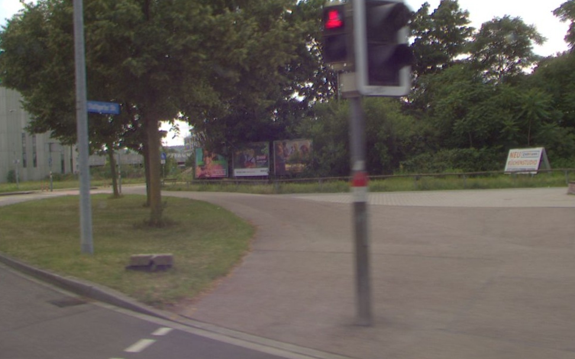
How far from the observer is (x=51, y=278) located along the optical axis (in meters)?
8.76

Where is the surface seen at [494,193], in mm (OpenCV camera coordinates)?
(9067, 578, 25494)

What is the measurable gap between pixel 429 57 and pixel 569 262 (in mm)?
43513

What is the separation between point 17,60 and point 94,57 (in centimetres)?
326

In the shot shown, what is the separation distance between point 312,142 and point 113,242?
32885 mm

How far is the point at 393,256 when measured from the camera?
9.66 m

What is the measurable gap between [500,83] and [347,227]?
108 ft

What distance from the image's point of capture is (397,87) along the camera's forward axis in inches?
221

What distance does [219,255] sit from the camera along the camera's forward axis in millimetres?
10285

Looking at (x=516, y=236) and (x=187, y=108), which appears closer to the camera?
(x=516, y=236)

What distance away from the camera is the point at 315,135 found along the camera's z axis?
41.1 metres

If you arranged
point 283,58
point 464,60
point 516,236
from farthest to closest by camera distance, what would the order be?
1. point 464,60
2. point 283,58
3. point 516,236

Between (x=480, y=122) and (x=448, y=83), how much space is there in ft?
22.7

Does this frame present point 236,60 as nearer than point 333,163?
Yes

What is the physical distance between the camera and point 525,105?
3993 centimetres

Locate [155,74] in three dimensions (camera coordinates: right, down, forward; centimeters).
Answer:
(-302, -231, 1326)

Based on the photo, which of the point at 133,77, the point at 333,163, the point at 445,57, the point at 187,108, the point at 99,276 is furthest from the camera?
the point at 445,57

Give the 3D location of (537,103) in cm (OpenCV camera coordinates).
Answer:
(1646, -485, 3833)

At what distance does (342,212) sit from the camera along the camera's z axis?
1872 cm

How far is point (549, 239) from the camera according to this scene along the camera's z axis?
35.2 ft

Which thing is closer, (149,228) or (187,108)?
(149,228)

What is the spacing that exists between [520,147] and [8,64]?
34.3m

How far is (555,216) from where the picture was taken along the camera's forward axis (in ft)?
46.8
